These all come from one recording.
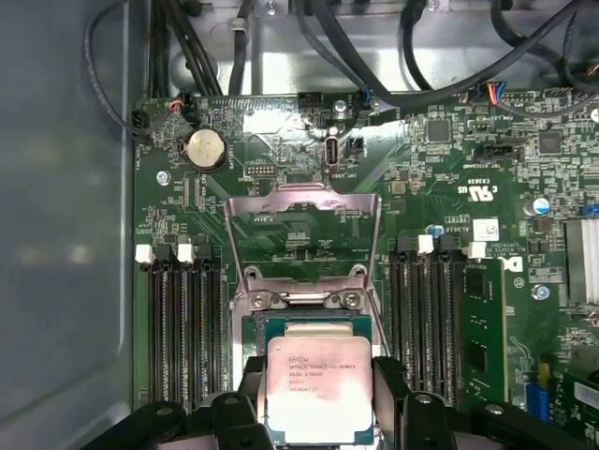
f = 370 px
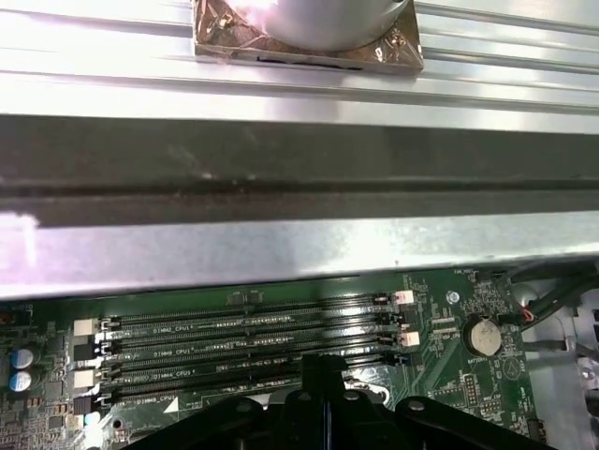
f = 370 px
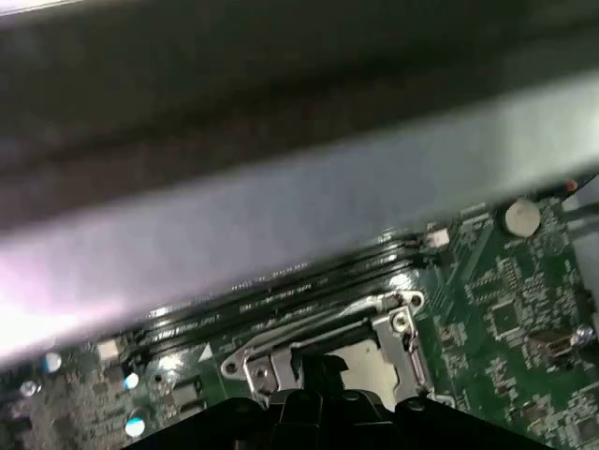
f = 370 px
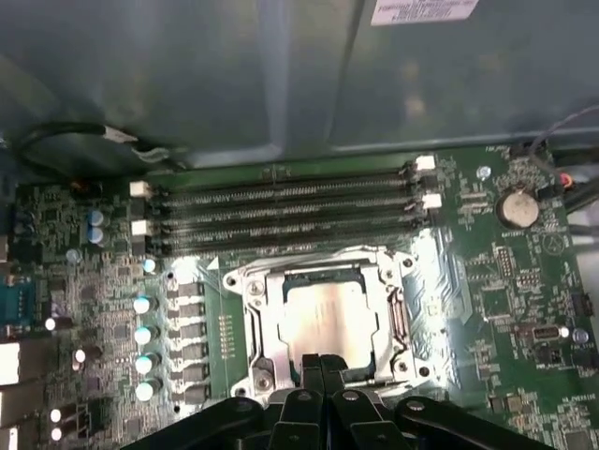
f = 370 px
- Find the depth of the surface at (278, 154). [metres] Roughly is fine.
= 0.20
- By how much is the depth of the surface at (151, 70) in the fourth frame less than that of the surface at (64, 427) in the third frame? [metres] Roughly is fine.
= 0.03
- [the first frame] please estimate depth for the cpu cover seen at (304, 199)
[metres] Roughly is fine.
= 0.19
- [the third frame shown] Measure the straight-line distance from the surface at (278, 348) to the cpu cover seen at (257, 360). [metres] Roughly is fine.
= 0.01
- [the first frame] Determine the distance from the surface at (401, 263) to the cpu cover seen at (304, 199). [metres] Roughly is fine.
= 0.06
